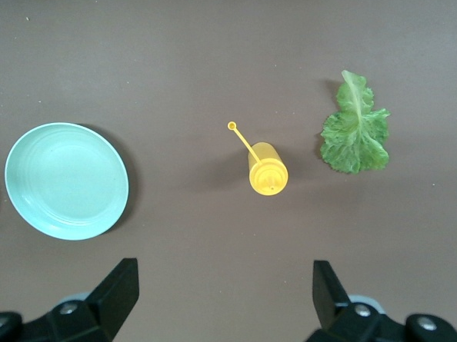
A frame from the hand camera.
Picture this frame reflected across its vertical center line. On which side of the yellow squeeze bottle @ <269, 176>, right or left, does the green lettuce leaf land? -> left
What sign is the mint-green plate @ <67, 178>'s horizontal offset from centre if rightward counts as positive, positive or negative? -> negative
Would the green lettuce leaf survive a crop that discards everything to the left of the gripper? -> yes
